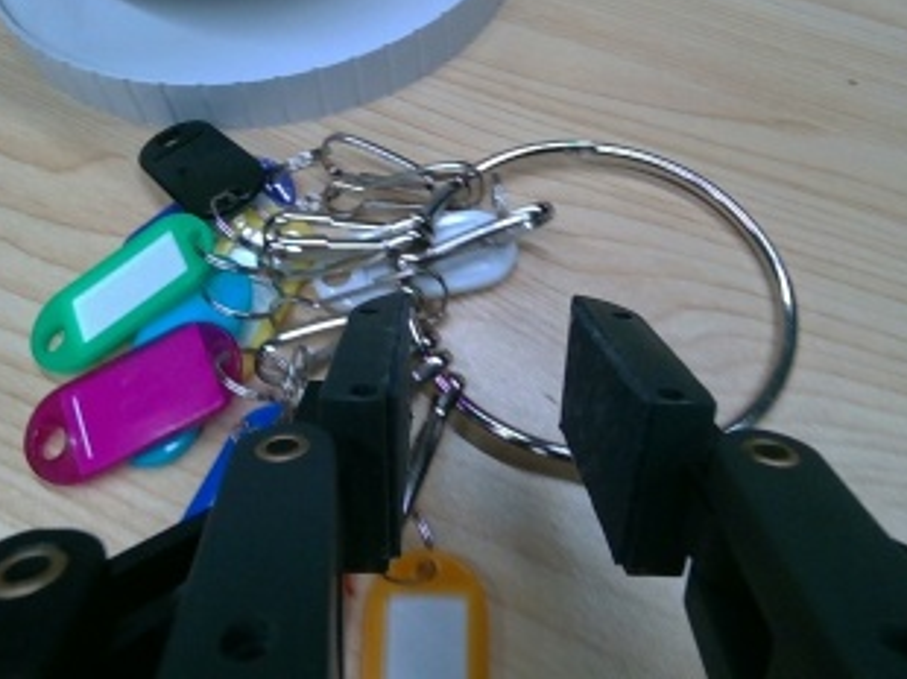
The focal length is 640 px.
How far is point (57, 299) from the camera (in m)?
0.143
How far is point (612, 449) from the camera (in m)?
0.080
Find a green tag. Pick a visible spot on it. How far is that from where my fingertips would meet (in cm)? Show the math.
Where the fingertips would meet: at (488, 364), depth ~ 11.2 cm
Green tag: at (153, 273), depth ~ 13.8 cm
Ahead = object depth - fingertip depth = 13.8 - 11.2 = 2.6 cm
Right of the fingertips ~ -7.1 cm
Down from the fingertips ~ -1.8 cm
Straight-line distance = sqrt(ahead**2 + right**2 + down**2) = sqrt(2.6**2 + (-7.1)**2 + (-1.8)**2) = 7.8 cm
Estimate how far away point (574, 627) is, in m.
0.114
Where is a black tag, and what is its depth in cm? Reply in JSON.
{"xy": [194, 162], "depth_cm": 15.8}
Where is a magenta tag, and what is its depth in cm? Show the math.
Location: (156, 390)
Edges: (28, 455), (237, 350)
Span in pixels = sqrt((237 - 28)**2 + (455 - 350)**2) = 234 px
Real span ~ 4.7 cm
Depth = focal length * real span / span in pixels = 640 * 4.7 / 234 = 12.9 cm
